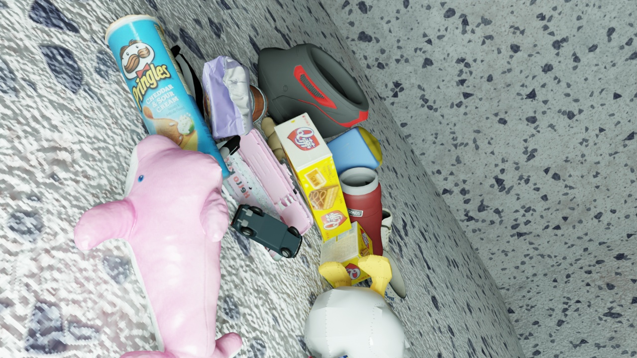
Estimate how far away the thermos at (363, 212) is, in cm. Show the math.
Edge pixels: (355, 167), (380, 255)
Physical size across the view: about 18.8 cm
Apparent size = sqrt((380 - 355)^2 + (255 - 167)^2) = 91 px
Focal length: about 460 px
Distance from the camera = focal length * physical size / apparent size = 460 * 18.8 / 91 = 95.0 cm
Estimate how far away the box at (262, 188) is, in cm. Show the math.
Edge pixels: (240, 137), (310, 228)
Physical size across the view: about 18.5 cm
Apparent size = sqrt((310 - 240)^2 + (228 - 137)^2) = 115 px
Distance from the camera = focal length * physical size / apparent size = 460 * 18.5 / 115 = 74.0 cm
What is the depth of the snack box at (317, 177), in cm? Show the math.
Edge pixels: (293, 117), (344, 232)
Physical size across the view: about 22.0 cm
Apparent size = sqrt((344 - 293)^2 + (232 - 117)^2) = 126 px
Distance from the camera = focal length * physical size / apparent size = 460 * 22.0 / 126 = 80.3 cm
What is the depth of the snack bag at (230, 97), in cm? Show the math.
Edge pixels: (222, 55), (232, 136)
Physical size across the view: about 11.2 cm
Apparent size = sqrt((232 - 222)^2 + (136 - 55)^2) = 82 px
Distance from the camera = focal length * physical size / apparent size = 460 * 11.2 / 82 = 62.8 cm
